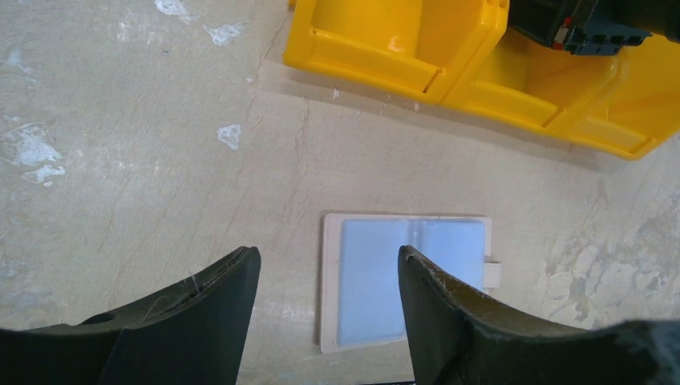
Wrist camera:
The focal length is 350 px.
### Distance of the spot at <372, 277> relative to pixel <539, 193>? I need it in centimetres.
19.4

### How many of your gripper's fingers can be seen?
Two of my gripper's fingers can be seen.

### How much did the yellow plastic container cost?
Can't tell from the photo.

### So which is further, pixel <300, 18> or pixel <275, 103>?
pixel <275, 103>

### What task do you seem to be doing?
Possibly reaching for the flat blue-and-white object.

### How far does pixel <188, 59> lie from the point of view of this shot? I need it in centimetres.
22.6

